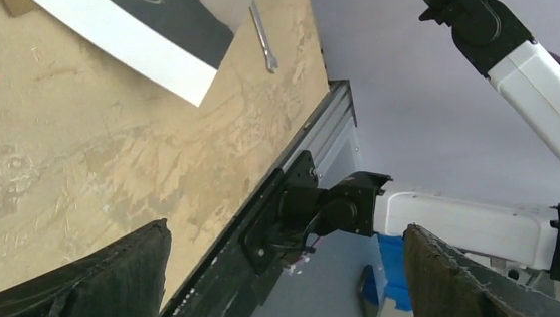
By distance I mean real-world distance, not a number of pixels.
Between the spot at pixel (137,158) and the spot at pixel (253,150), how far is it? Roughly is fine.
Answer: Approx. 182 mm.
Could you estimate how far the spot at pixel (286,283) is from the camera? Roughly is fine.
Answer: Approx. 632 mm.
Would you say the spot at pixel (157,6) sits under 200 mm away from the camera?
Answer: No.
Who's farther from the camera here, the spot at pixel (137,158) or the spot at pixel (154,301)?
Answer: The spot at pixel (137,158).
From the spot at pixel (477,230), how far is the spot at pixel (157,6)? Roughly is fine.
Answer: Approx. 388 mm.
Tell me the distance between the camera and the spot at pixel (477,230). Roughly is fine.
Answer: Approx. 451 mm.
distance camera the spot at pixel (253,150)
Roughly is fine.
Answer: Approx. 546 mm.
